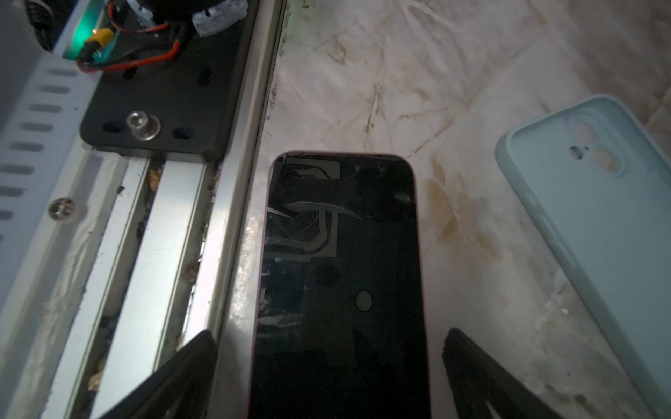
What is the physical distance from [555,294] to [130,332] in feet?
0.636

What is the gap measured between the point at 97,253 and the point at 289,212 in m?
0.090

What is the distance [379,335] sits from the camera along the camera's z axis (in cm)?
9.9

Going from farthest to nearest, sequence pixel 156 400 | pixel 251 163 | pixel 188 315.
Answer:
pixel 251 163 > pixel 188 315 > pixel 156 400

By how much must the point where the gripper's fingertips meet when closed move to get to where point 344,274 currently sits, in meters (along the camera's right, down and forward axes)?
(0.007, -0.022, 0.011)

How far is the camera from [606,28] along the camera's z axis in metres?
0.162

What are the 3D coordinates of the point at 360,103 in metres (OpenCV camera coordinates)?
(0.017, -0.057, 0.139)

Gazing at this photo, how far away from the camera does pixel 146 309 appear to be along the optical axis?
10.4 cm

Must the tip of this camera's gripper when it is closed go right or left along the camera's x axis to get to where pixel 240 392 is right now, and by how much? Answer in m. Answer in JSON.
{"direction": "left", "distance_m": 0.036}

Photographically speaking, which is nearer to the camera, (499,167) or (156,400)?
(156,400)

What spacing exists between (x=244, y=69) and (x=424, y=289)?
152 millimetres

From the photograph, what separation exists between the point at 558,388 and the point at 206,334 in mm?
149

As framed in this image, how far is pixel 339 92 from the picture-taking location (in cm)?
14.0

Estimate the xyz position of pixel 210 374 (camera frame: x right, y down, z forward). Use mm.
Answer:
(-46, 60, 90)

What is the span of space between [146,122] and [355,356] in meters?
0.139

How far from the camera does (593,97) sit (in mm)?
139

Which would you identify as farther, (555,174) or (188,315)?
(555,174)

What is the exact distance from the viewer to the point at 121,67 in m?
0.126

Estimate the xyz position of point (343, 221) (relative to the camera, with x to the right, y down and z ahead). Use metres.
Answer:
(0.006, 0.006, 0.112)

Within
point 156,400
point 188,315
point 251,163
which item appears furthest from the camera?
point 251,163

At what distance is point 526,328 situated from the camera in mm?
107

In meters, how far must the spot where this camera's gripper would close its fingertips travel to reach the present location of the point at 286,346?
0.018

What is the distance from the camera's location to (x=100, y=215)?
11.3 cm

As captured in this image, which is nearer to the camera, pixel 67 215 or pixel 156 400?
pixel 156 400

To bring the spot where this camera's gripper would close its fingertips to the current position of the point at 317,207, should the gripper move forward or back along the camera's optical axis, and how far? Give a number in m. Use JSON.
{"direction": "forward", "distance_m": 0.020}

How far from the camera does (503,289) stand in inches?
4.39

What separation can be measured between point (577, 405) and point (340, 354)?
103mm
